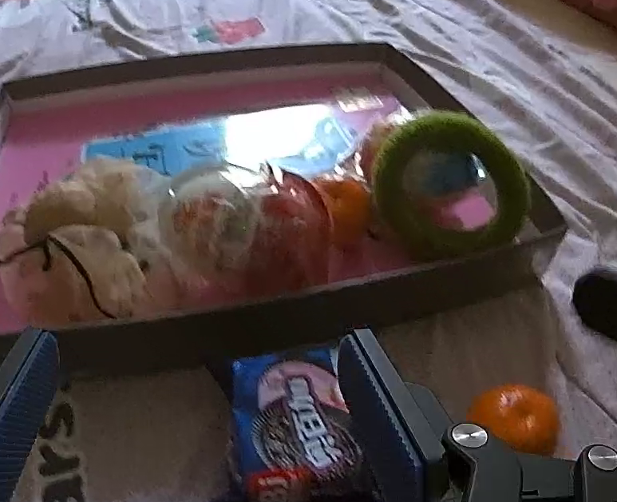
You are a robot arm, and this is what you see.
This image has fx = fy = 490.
The loose orange seen at (515, 416) — depth in inches? Round it. Format: JSON -> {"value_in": 6}
Point (361, 72) — depth in inches? Round it. Format: JSON -> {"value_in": 15}
The pink floor seen at (20, 171) — depth in inches? Round it. Format: JSON -> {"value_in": 10}
The cream plush toy seen at (76, 243) — depth in inches? Round it. Format: JSON -> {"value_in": 7}
The blue cookie packet seen at (291, 439) — depth in inches? Round it. Format: JSON -> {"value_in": 6}
Point (218, 461) — depth in inches? Round it. Format: JSON -> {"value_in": 7}
Is distance camera to point (394, 190) smaller than 5 in? Format: JSON -> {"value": false}
Is point (468, 101) at less than 30 in from the camera? Format: JSON -> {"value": true}
